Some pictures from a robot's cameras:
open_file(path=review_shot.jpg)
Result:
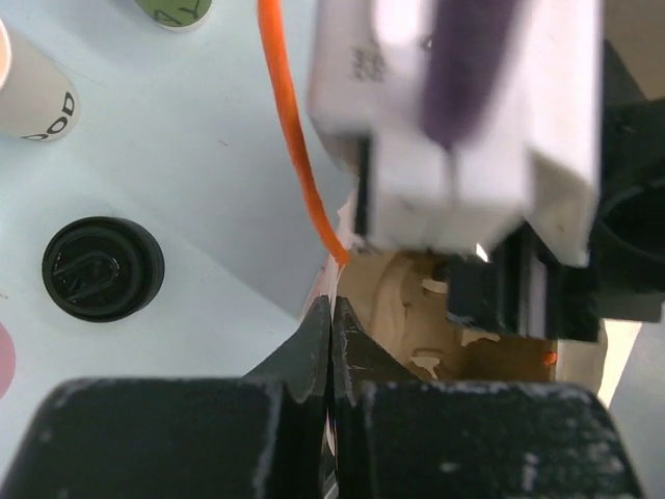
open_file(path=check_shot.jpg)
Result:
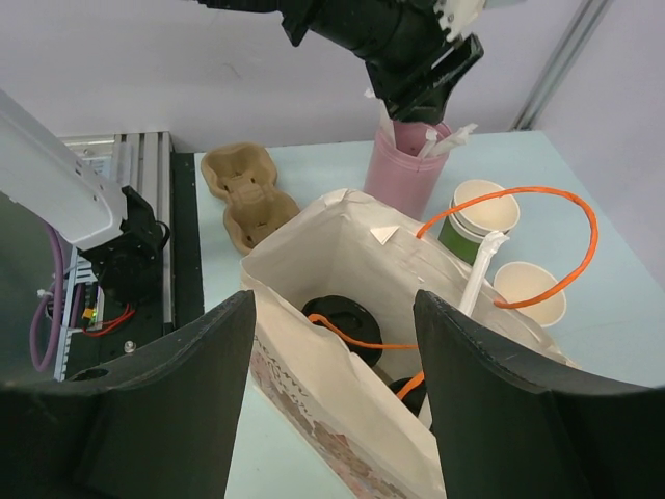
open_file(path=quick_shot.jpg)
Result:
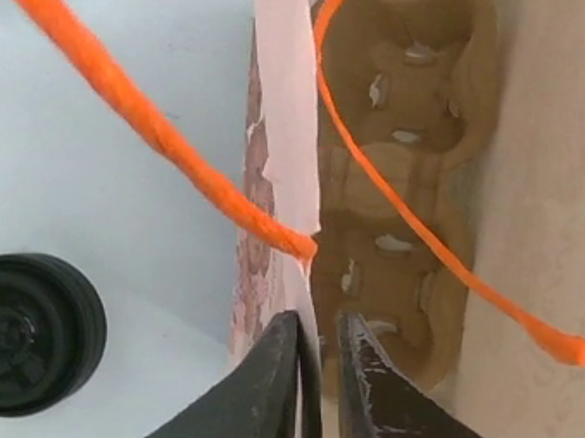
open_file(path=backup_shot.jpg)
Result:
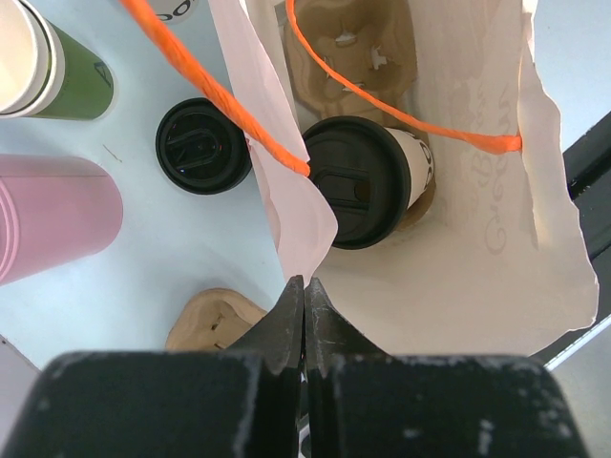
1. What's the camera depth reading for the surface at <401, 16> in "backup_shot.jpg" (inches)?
11.8 inches
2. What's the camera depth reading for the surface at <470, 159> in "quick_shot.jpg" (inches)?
13.5 inches
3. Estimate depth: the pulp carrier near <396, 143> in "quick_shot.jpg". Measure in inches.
14.6 inches
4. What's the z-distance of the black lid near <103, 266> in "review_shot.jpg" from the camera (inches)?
12.7 inches
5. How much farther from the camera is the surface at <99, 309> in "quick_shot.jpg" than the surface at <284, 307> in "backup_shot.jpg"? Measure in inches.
11.1 inches
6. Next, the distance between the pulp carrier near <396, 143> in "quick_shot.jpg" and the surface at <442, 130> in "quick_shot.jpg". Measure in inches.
1.1 inches
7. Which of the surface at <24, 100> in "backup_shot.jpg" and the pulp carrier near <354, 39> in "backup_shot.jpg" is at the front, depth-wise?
the surface at <24, 100> in "backup_shot.jpg"
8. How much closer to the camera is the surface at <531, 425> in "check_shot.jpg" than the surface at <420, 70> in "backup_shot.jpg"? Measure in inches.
9.3 inches
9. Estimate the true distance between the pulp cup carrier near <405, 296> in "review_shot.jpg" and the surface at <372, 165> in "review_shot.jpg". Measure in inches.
6.4 inches
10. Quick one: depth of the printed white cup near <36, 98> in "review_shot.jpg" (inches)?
11.4 inches
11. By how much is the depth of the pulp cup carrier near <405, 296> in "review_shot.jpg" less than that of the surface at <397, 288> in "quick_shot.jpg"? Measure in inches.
6.1 inches
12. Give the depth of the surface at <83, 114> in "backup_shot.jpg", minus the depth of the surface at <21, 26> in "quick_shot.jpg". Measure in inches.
-2.6 inches
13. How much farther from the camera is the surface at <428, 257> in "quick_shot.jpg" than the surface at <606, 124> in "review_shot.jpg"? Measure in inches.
10.1 inches
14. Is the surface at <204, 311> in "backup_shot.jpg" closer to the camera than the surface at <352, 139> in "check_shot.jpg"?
yes
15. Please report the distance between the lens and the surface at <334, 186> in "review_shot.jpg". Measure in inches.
14.6 inches
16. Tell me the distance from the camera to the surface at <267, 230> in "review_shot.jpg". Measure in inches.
14.8 inches
